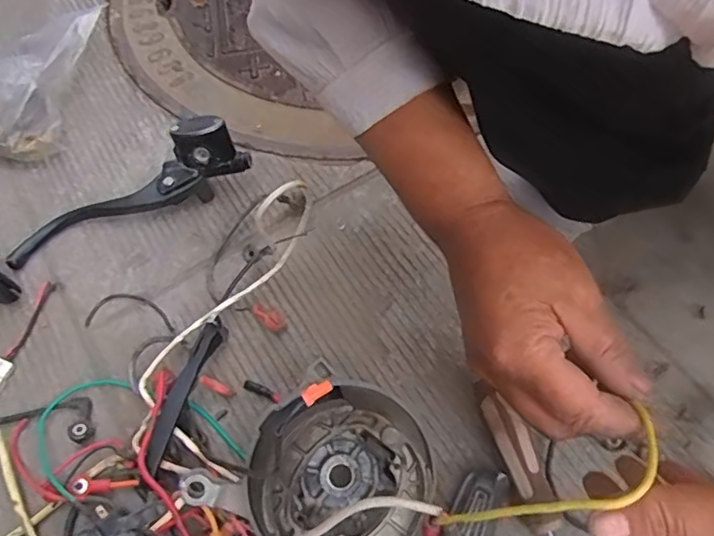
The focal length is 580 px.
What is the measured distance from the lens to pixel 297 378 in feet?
1.572

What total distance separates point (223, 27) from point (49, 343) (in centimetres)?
42.0

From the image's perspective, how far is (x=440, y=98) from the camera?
302mm

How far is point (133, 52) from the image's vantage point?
0.670m

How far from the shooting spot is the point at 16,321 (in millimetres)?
509

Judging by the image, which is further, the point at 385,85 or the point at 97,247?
the point at 97,247

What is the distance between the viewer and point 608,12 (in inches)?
6.56

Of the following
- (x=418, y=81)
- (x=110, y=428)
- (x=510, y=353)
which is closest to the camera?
(x=510, y=353)

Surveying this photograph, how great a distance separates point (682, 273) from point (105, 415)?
49.9 centimetres

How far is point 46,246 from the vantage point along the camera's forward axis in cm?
53.9

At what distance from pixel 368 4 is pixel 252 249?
10.42 inches

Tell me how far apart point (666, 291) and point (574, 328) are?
275 mm

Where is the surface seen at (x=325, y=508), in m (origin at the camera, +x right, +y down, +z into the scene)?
(-0.022, 0.165, 0.399)

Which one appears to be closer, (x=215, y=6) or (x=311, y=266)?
(x=311, y=266)

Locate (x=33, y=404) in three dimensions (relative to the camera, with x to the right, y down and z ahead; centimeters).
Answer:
(-26.5, 11.2, 47.1)

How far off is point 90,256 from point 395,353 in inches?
11.69

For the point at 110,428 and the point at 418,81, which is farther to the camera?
the point at 110,428

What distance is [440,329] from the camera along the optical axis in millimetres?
490

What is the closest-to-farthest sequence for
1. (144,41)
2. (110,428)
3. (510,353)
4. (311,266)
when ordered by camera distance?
1. (510,353)
2. (110,428)
3. (311,266)
4. (144,41)

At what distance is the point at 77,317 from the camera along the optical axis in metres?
0.503

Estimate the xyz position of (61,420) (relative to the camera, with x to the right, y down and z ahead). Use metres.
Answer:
(-0.235, 0.122, 0.457)

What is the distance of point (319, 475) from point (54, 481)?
0.642 feet

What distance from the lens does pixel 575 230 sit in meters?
0.502
